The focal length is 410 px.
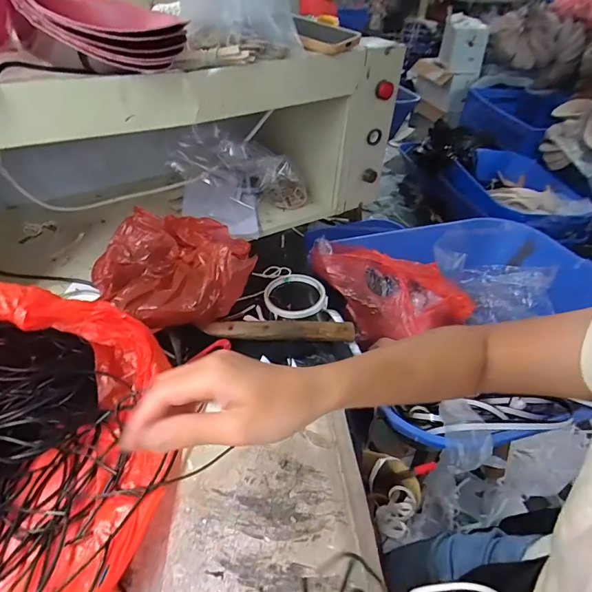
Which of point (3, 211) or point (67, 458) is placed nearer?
point (67, 458)

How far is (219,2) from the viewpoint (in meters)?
0.54

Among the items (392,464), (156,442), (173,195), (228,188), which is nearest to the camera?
(156,442)

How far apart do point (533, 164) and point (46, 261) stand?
2053mm

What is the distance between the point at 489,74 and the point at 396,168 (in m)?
0.69

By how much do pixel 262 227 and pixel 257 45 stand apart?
0.27 m

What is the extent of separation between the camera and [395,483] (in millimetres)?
461

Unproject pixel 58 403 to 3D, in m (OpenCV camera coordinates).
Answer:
(-0.214, 0.097, 0.365)

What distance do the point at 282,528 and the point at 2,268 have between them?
0.54m

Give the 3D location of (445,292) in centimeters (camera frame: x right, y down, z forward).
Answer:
(29.4, -0.7, 79.4)

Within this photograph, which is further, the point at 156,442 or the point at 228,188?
the point at 228,188

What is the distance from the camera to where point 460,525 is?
972 millimetres

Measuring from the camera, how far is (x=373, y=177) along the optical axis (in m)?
0.74

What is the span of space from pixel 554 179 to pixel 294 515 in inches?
78.35

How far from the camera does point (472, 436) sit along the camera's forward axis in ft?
1.72

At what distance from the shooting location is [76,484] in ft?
1.11

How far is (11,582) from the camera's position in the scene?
0.29 metres

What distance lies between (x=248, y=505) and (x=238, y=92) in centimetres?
46.5

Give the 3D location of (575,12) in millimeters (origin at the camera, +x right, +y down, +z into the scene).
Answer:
(1394, -1415, 2023)

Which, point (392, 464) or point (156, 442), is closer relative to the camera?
point (156, 442)

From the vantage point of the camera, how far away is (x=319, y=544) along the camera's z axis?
1.046ft

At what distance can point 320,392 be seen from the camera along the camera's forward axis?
0.28 metres

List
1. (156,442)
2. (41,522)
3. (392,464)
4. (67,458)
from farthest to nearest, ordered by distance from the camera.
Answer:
1. (392,464)
2. (67,458)
3. (41,522)
4. (156,442)
